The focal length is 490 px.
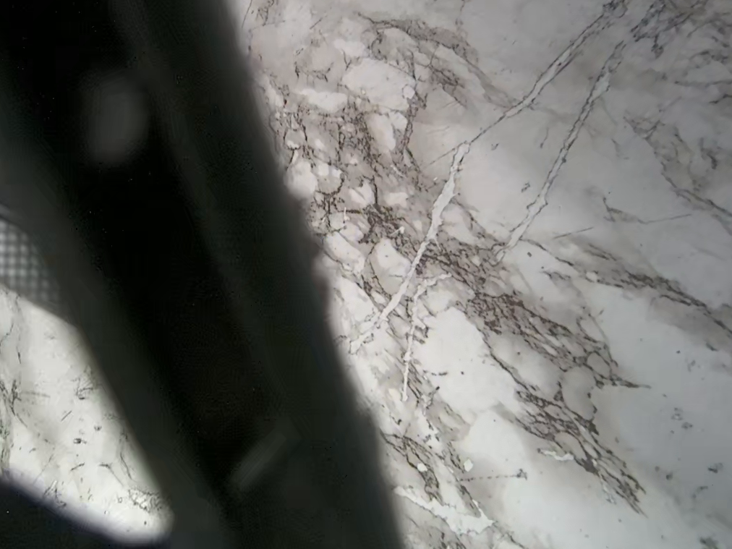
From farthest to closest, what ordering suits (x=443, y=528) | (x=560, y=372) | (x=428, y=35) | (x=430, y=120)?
1. (x=428, y=35)
2. (x=430, y=120)
3. (x=560, y=372)
4. (x=443, y=528)

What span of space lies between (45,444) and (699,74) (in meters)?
0.480

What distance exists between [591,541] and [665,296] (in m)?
0.129

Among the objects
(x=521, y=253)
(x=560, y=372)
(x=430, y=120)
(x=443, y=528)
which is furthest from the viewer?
(x=430, y=120)

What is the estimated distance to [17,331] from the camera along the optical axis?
12.84 inches

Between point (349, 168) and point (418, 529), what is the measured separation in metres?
0.219

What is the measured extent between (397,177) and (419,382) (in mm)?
133

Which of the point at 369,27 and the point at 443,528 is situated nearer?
the point at 443,528

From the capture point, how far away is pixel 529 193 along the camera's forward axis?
0.341 m

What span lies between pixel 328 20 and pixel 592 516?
1.210 feet

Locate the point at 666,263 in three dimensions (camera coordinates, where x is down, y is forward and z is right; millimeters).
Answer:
(-6, 319, 159)

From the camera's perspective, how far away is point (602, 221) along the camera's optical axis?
0.330 meters

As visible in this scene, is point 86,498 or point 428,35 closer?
point 86,498

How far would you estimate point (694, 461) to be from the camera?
0.281m

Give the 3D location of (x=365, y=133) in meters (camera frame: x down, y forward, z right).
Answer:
(-0.097, 0.368, -0.004)

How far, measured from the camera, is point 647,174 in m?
0.341

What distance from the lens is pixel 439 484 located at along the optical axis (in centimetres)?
27.9

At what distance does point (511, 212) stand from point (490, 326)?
0.073 meters

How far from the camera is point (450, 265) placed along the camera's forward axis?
32.6cm

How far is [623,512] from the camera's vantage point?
0.273 m

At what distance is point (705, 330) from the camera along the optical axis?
0.999 ft

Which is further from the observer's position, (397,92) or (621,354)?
(397,92)

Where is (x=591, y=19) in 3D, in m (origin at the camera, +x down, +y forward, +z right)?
(-0.166, 0.388, 0.149)
